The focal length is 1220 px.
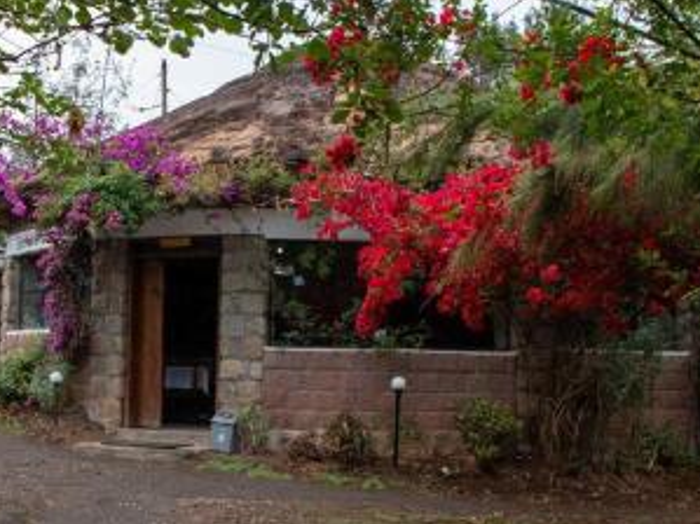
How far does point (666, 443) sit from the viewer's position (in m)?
12.4

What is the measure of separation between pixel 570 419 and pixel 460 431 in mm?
1037

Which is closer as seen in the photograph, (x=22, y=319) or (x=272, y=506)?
(x=272, y=506)

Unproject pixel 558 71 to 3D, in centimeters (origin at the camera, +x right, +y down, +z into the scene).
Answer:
(75, -69, 451)

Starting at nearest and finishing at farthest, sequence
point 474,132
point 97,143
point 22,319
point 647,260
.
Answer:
1. point 647,260
2. point 474,132
3. point 97,143
4. point 22,319

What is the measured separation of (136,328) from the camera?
14080 mm

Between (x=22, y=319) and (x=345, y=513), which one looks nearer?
(x=345, y=513)

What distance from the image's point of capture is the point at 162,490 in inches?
414

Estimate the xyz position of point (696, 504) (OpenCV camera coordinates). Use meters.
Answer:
(2.97, 2.09, 11.06)

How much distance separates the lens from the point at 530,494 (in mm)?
11141

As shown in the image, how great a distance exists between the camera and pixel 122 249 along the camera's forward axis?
13921 millimetres

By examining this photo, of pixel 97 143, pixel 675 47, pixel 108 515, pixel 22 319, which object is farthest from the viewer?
pixel 22 319

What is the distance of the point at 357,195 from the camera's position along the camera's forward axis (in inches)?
440

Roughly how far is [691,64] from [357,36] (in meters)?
1.18

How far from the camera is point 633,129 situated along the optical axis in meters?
4.74

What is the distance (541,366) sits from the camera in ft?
40.6

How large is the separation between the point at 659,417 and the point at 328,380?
10.7ft

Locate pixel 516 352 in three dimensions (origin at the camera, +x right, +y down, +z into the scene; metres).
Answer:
(1.65, 0.90, 12.60)

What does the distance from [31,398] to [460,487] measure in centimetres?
616

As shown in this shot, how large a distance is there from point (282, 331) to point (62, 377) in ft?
10.3

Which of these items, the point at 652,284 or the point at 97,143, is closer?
the point at 652,284

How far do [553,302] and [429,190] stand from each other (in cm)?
199

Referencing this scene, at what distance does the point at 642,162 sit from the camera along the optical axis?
7500mm
